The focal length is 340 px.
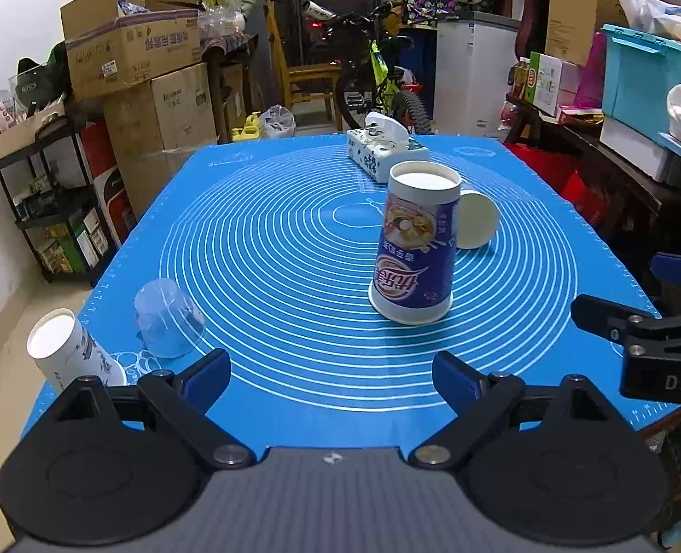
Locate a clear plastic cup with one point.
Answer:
(167,321)

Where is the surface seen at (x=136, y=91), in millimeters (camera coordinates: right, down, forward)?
(-628, -570, 811)

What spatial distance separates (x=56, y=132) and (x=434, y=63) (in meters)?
2.047

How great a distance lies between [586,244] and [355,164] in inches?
15.27

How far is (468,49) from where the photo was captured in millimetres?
1267

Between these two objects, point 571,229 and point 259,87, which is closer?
point 571,229

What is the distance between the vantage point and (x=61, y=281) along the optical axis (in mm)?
1003

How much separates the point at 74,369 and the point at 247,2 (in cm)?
200.2

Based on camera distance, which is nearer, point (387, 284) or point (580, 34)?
point (387, 284)

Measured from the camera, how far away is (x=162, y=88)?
85.9 cm

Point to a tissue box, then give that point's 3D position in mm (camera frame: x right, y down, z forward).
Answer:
(381, 149), at (61, -187, 480)

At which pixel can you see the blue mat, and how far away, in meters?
[287,257], 0.373 meters

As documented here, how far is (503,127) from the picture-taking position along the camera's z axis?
1.303m

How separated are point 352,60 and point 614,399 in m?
1.723

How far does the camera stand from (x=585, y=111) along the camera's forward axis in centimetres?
76.6

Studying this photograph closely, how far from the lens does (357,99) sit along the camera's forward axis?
4.144ft

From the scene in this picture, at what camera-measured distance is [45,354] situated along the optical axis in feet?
0.561

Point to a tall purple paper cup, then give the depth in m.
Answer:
(414, 248), 0.253 m

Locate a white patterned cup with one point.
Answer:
(68,354)

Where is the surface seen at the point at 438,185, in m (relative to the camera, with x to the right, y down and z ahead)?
(0.070, -0.064, 0.231)

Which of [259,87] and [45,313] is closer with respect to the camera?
[45,313]

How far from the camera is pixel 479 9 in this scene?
5.118ft
